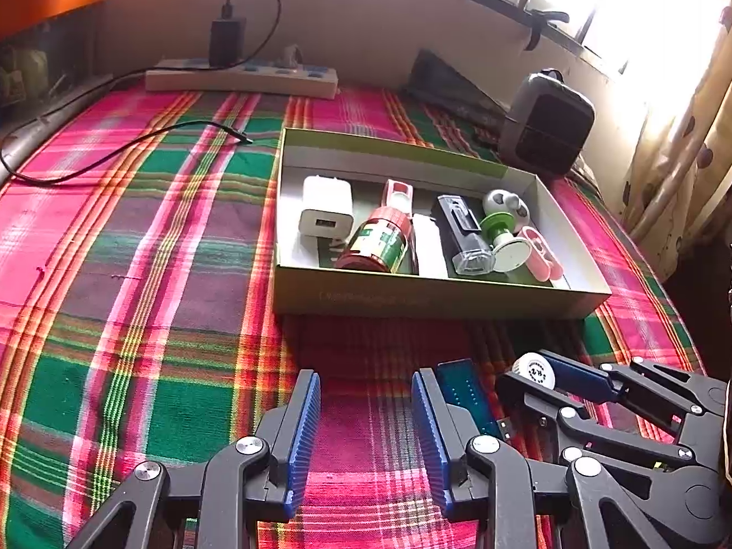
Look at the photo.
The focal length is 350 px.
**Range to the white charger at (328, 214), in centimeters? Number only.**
20.4

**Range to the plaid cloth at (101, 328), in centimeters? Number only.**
14.1

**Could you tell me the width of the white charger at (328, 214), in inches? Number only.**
1.2

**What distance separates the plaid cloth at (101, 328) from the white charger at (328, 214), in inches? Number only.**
5.8

